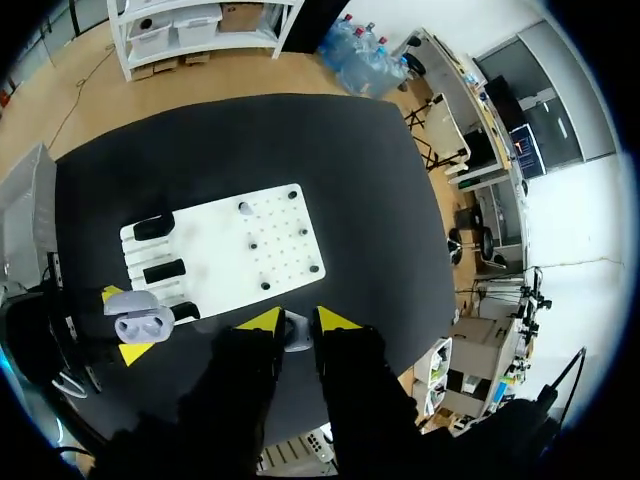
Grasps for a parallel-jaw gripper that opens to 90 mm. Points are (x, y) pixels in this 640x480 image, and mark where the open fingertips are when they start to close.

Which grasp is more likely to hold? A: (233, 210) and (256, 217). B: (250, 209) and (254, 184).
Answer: A

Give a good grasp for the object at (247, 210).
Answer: [[235, 221], [253, 205]]

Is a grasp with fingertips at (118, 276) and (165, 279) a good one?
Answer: No

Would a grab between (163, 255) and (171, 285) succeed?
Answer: Yes

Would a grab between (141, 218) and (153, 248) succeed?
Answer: Yes

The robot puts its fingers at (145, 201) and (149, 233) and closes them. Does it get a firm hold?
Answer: No

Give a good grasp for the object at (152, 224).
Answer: [[154, 212], [160, 245]]

